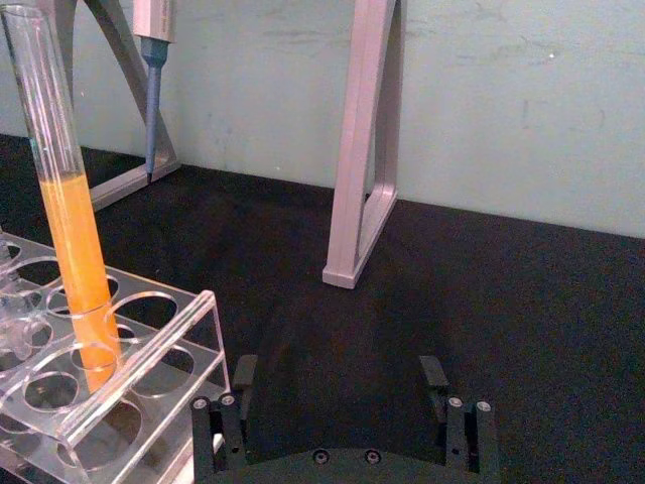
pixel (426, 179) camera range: 42.2 cm
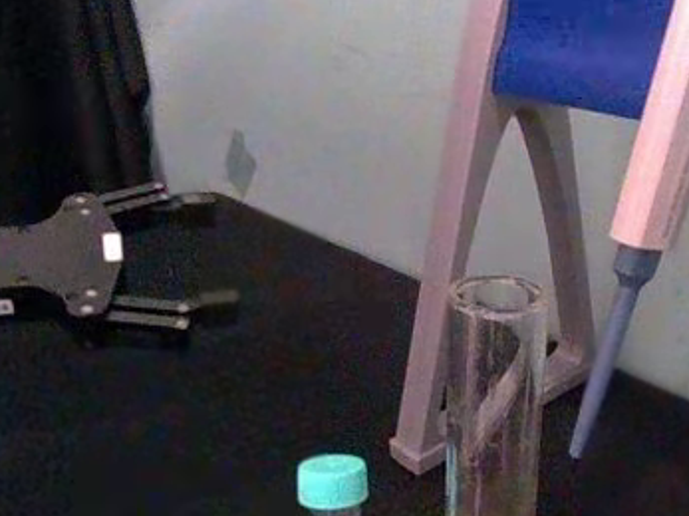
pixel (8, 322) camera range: 39.3 cm
